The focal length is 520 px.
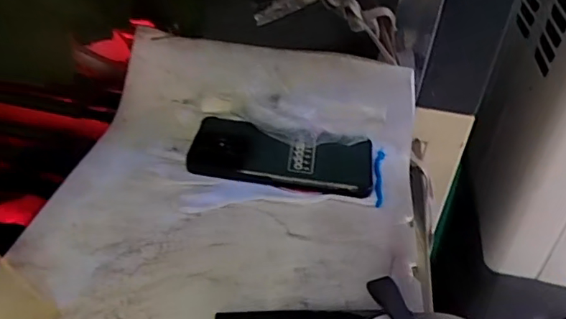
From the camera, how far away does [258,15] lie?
0.520 m

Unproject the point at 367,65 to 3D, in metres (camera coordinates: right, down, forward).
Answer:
(0.081, -0.090, 0.501)

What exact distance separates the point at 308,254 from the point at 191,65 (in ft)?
0.812

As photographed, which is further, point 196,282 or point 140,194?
point 140,194

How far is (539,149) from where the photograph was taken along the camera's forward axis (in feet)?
2.260

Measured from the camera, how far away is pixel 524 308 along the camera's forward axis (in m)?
0.764

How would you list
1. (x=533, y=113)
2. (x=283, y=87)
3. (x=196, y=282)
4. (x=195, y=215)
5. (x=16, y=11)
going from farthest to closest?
(x=533, y=113) → (x=16, y=11) → (x=283, y=87) → (x=195, y=215) → (x=196, y=282)

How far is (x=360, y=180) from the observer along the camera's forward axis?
18.26 inches

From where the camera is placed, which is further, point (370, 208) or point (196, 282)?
point (370, 208)

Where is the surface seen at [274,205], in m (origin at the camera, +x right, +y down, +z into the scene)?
(-0.007, 0.039, 0.449)

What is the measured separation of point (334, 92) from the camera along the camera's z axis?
508mm

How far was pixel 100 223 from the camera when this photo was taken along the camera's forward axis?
406 millimetres

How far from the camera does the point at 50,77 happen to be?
2.031 ft

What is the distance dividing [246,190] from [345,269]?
11.3 centimetres

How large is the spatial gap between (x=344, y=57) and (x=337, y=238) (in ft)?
0.615

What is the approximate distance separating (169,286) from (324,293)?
0.361ft

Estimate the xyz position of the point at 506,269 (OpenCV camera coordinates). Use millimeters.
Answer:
(321, 159, 755)

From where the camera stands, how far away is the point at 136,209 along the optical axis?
0.425 m

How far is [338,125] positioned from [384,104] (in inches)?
1.91

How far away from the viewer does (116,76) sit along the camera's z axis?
0.664 metres

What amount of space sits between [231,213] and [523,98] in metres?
0.470

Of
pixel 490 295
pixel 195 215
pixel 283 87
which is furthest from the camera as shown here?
pixel 490 295

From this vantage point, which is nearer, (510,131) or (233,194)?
(233,194)
